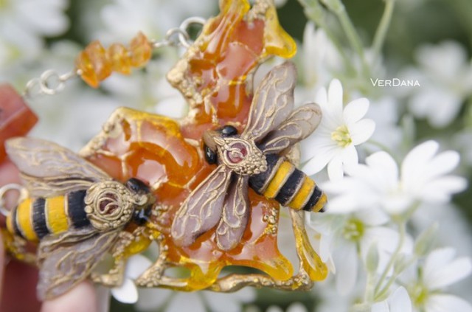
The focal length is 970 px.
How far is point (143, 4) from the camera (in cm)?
22.5
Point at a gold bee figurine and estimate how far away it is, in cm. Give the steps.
Position in the image: (253, 165)
Opposite edges: (188, 245), (296, 74)
Apparent size = √((296 − 188)² + (245 − 74)²) = 202 px
True size ≈ 3.8 cm
Distance from the camera = focal length × true size / apparent size = 970 × 3.8 / 202 = 18.2 cm
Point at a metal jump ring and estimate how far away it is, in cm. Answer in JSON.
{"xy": [185, 28], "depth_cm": 20.2}
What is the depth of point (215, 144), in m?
0.182
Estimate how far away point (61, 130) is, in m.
0.234
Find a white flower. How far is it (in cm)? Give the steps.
Position in the image: (397, 185)
Opposite edges: (324, 189), (456, 166)
Apparent size = √((456 − 324)² + (189 − 166)²) = 134 px
True size ≈ 2.2 cm
Distance from the camera = focal length × true size / apparent size = 970 × 2.2 / 134 = 15.9 cm
